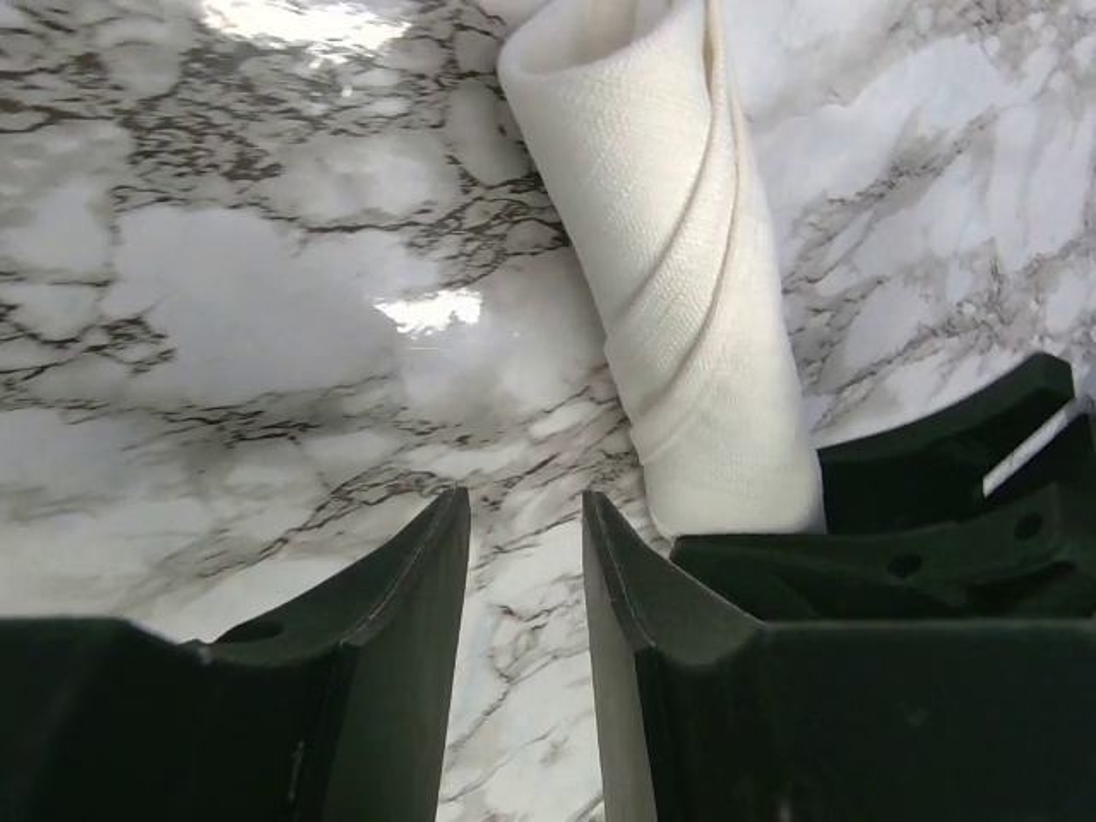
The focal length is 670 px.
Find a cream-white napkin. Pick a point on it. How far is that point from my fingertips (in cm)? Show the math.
Where the fingertips would meet: pixel (523, 504), depth ≈ 14.9 cm
Cream-white napkin: pixel (619, 86), depth ≈ 13.5 cm
Forward = object depth - fingertip depth = 13.5 - 14.9 = -1.4 cm
Right of the fingertips ≈ 2.0 cm
Down from the fingertips ≈ -8.6 cm
Straight-line distance = sqrt(forward^2 + right^2 + down^2) = sqrt((-1.4)^2 + 2.0^2 + (-8.6)^2) = 8.9 cm
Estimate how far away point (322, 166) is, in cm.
13.3
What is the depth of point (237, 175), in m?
0.125
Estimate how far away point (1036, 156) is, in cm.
32.0
